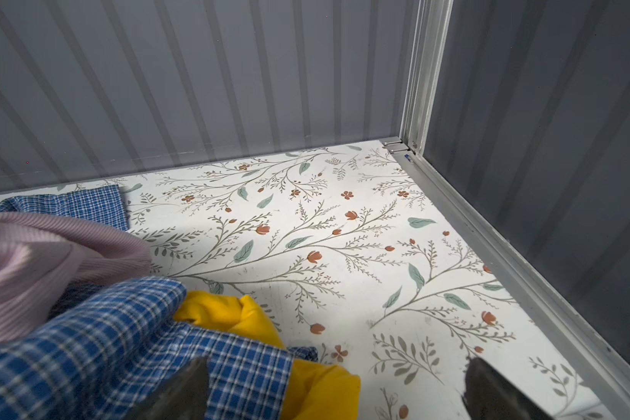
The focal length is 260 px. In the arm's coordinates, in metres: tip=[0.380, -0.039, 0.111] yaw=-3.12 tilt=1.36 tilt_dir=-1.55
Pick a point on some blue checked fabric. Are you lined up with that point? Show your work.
Blue checked fabric: at (66, 378)
Spot straight below the gripper: (335, 415)
Offset right in the image: about -0.083 m
Offset up in the image: about -0.007 m (measured in the arm's xy plane; from this camera angle, the point appears above the landing spot)
Image right, in the arm's axes = (cos(yaw), sin(yaw)) = (cos(-3.12), sin(-3.12)) = (-1.000, -0.022)
Image up, in the arm's axes = (-sin(yaw), cos(yaw)) = (0.022, -1.000)
Move = offset right * image right + offset up * image up = -0.083 * (-1.000, -0.022) + (-0.007) * (0.022, -1.000) = (0.083, 0.009) m
Goal = tip + move = (0.380, -0.039) + (0.083, 0.009) = (0.463, -0.030) m
Distance to move = sqrt(0.083^2 + 0.009^2) = 0.083 m
Lined up (within 0.02 m)? 0.083 >= 0.02, so no
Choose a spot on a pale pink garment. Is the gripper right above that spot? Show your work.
Pale pink garment: at (43, 251)
Spot straight below the gripper: (335, 415)
Offset right in the image: about -0.114 m
Offset up in the image: about 0.031 m
Image right, in the arm's axes = (cos(yaw), sin(yaw)) = (cos(-3.12), sin(-3.12)) = (-1.000, -0.022)
Image up, in the arm's axes = (-sin(yaw), cos(yaw)) = (0.022, -1.000)
Move = offset right * image right + offset up * image up = -0.114 * (-1.000, -0.022) + 0.031 * (0.022, -1.000) = (0.115, -0.028) m
Goal = tip + move = (0.380, -0.039) + (0.115, -0.028) = (0.495, -0.067) m
Distance to move = sqrt(0.115^2 + (-0.028)^2) = 0.118 m
Lined up (within 0.02 m)? 0.118 >= 0.02, so no
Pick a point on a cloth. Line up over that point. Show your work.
Cloth: at (321, 397)
Spot straight below the gripper: (335, 415)
Offset right in the image: about -0.007 m
Offset up in the image: about 0.006 m
Image right, in the arm's axes = (cos(yaw), sin(yaw)) = (cos(-3.12), sin(-3.12)) = (-1.000, -0.022)
Image up, in the arm's axes = (-sin(yaw), cos(yaw)) = (0.022, -1.000)
Move = offset right * image right + offset up * image up = -0.007 * (-1.000, -0.022) + 0.006 * (0.022, -1.000) = (0.007, -0.006) m
Goal = tip + move = (0.380, -0.039) + (0.007, -0.006) = (0.387, -0.045) m
Distance to move = sqrt(0.007^2 + (-0.006)^2) = 0.009 m
Lined up to begin with (within 0.02 m)? 0.009 < 0.02, so yes
